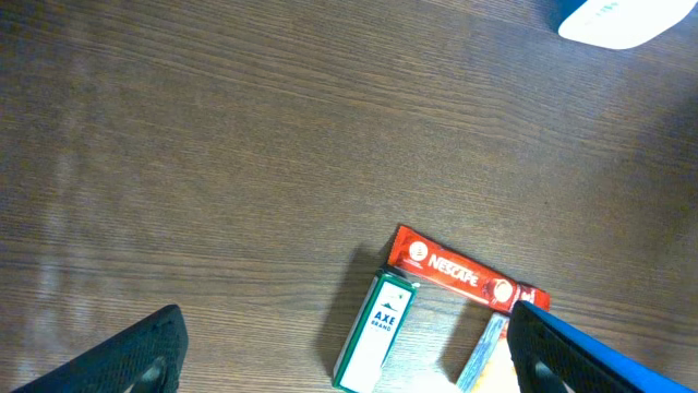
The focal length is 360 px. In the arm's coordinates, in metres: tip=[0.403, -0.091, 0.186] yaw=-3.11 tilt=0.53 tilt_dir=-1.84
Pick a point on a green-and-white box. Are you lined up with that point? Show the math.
Green-and-white box: pixel (386, 305)
Going straight down, the gripper lands at: (305, 250)
Offset right in the image ≈ 0.061 m
Offset up in the image ≈ -0.039 m
Image right, in the arm's axes = (cos(yaw), sin(yaw)) = (cos(-3.11), sin(-3.11)) = (-1.000, -0.032)
Image up, in the arm's axes = (-sin(yaw), cos(yaw)) = (0.032, -1.000)
Move = offset right * image right + offset up * image up = 0.061 * (-1.000, -0.032) + (-0.039) * (0.032, -1.000) = (-0.062, 0.037) m
Goal = tip + move = (0.403, -0.091) + (-0.062, 0.037) = (0.341, -0.054) m
Distance to move = sqrt((-0.062)^2 + 0.037^2) = 0.072 m
Lined up (within 0.02 m)? 0.072 >= 0.02, so no
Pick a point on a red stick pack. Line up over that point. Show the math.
Red stick pack: pixel (420, 257)
Going straight down, the gripper lands at: (305, 250)
Offset right in the image ≈ 0.094 m
Offset up in the image ≈ -0.005 m
Image right, in the arm's axes = (cos(yaw), sin(yaw)) = (cos(-3.11), sin(-3.11)) = (-1.000, -0.032)
Image up, in the arm's axes = (-sin(yaw), cos(yaw)) = (0.032, -1.000)
Move = offset right * image right + offset up * image up = 0.094 * (-1.000, -0.032) + (-0.005) * (0.032, -1.000) = (-0.094, 0.002) m
Goal = tip + move = (0.403, -0.091) + (-0.094, 0.002) = (0.309, -0.089) m
Distance to move = sqrt((-0.094)^2 + 0.002^2) = 0.094 m
Lined up to begin with (within 0.02 m)? 0.094 >= 0.02, so no
